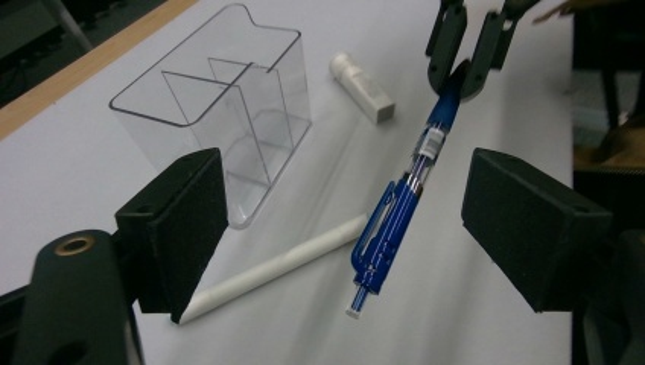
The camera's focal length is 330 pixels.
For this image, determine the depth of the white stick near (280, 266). 0.214 m.
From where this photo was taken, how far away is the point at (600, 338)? 0.064 m.
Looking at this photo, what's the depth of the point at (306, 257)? 0.218 m.
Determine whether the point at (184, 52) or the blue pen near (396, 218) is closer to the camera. The blue pen near (396, 218).
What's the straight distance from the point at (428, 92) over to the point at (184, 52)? 0.222 m.
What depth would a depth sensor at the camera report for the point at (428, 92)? 0.324 m.
